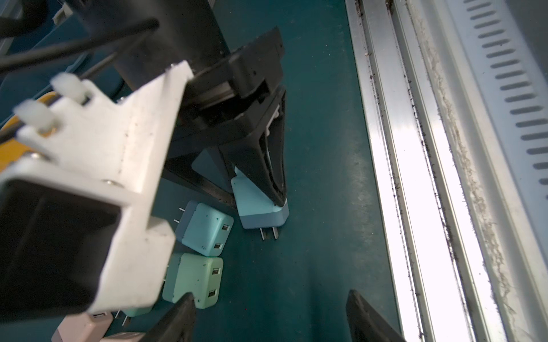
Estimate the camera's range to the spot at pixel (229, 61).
The spot at pixel (229, 61) sits about 0.074 m away.
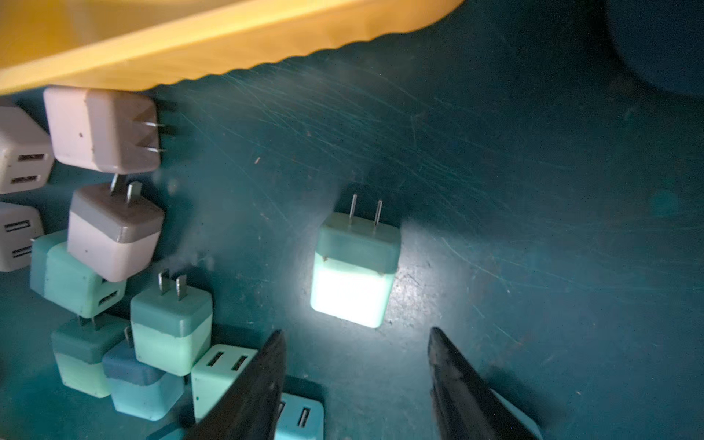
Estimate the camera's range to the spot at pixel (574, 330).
The spot at pixel (574, 330) sits about 0.132 m away.
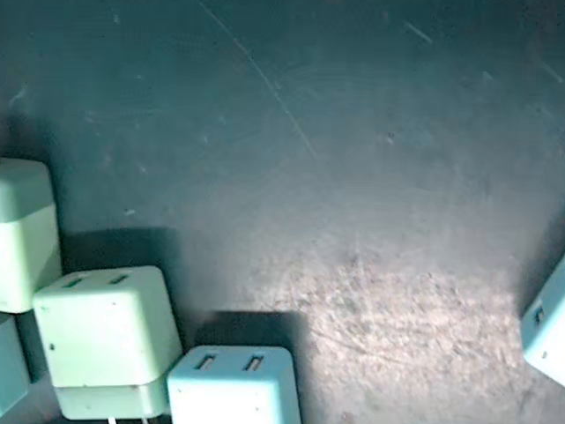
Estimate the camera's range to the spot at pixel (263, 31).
The spot at pixel (263, 31) sits about 0.191 m away.
